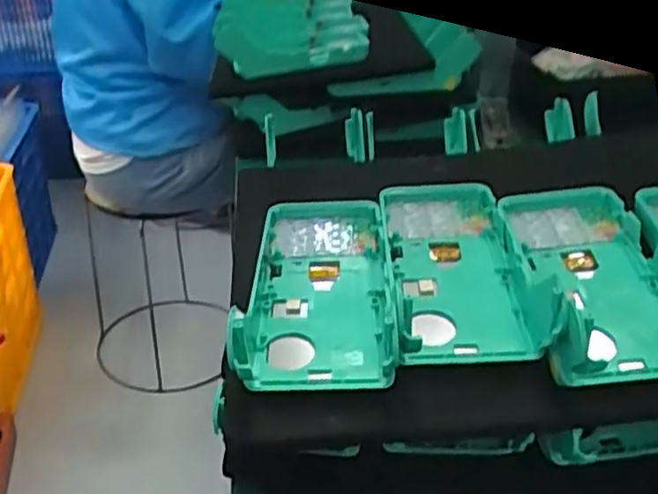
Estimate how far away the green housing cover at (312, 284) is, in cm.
40.0
